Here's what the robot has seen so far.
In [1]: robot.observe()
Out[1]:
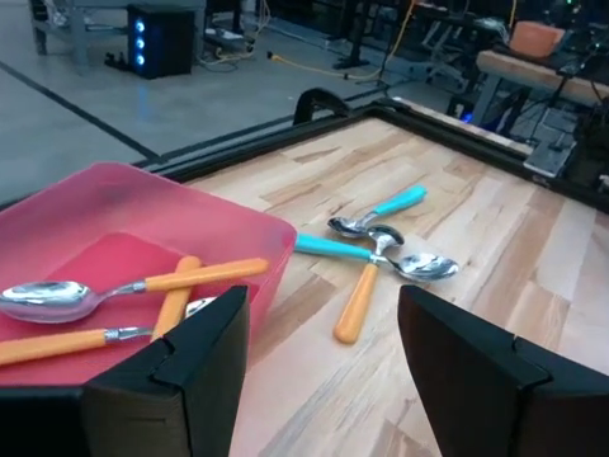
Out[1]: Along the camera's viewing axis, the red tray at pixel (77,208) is 0.34 meters out.
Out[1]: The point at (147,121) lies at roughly 2.56 meters from the camera.
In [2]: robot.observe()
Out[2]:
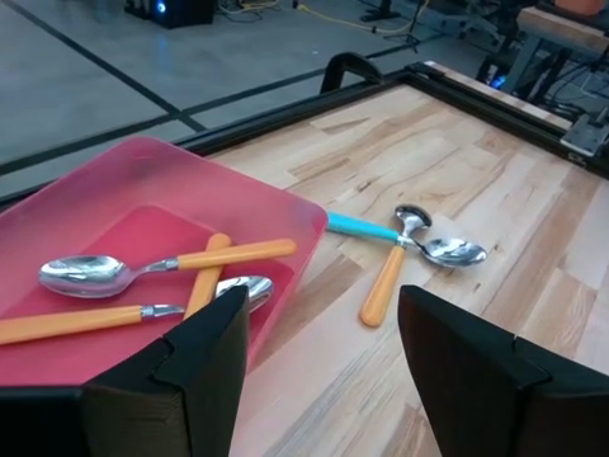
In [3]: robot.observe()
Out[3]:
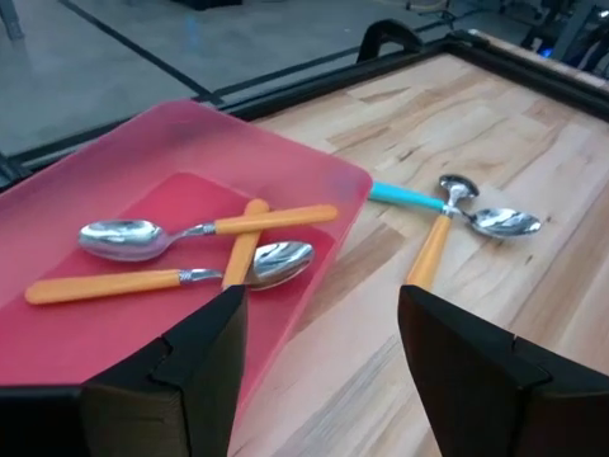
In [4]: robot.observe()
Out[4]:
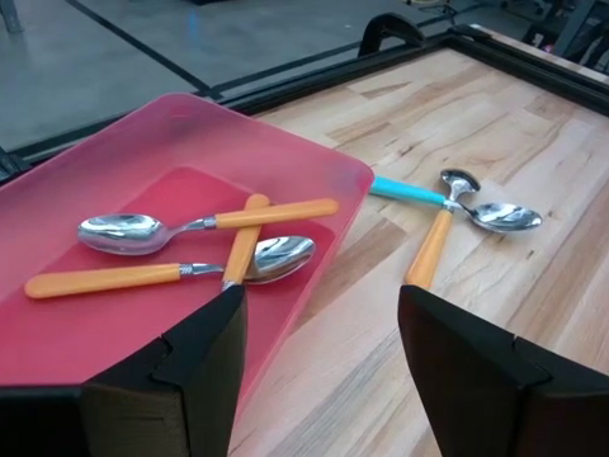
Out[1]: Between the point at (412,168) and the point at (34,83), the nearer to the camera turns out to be the point at (412,168).
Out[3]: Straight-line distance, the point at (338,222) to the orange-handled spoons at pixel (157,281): 0.15 meters.
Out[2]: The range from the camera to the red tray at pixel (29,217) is 0.28 meters.
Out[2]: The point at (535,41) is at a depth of 1.98 meters.
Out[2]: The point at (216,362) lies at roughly 0.07 meters from the camera.
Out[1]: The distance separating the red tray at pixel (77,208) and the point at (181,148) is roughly 2.12 meters.
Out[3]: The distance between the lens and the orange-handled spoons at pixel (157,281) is 0.27 meters.
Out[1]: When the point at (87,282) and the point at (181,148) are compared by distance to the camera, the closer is the point at (87,282).
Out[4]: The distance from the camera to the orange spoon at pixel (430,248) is 0.34 meters.
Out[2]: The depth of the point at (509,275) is 0.42 meters.
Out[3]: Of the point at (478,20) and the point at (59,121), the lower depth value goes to the point at (59,121).
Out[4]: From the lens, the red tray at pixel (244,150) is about 0.35 meters away.
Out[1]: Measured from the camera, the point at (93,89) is 2.79 meters away.
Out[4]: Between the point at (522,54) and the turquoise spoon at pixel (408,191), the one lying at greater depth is the point at (522,54).
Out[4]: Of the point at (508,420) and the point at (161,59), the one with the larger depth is the point at (161,59).
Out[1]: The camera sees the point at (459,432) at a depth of 0.08 meters.
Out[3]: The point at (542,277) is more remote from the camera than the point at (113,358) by 0.12 meters.
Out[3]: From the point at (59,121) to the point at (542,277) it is 1.98 meters.
